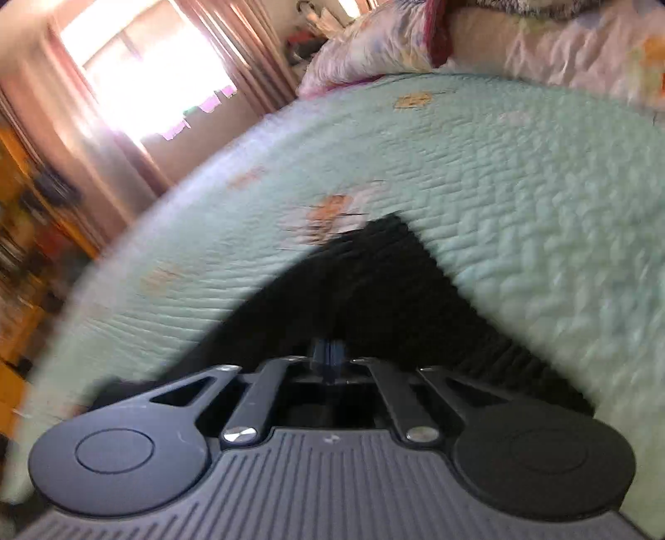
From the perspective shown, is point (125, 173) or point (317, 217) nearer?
point (317, 217)

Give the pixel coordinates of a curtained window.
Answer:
[137, 71]

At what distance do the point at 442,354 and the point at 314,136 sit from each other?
654 mm

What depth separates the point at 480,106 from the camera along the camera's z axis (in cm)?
37.3

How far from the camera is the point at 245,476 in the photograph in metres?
0.046

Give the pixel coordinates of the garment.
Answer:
(374, 291)

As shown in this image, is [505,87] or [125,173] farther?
[125,173]

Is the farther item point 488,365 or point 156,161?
point 156,161

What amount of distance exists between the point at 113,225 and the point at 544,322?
8.518ft

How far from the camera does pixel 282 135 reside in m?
0.959

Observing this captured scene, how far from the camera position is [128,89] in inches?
72.22

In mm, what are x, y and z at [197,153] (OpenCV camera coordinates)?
(-1050, -897, 2131)

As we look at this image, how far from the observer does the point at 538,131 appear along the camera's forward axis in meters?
0.259

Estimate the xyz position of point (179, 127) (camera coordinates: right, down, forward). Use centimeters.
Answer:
(-119.2, -110.6, 203.1)

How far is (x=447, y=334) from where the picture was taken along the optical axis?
0.150 meters

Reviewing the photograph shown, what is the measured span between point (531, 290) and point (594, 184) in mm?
121

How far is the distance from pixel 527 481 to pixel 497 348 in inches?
4.04

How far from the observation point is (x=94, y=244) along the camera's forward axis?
187.2 cm

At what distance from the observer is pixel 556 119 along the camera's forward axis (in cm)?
25.5
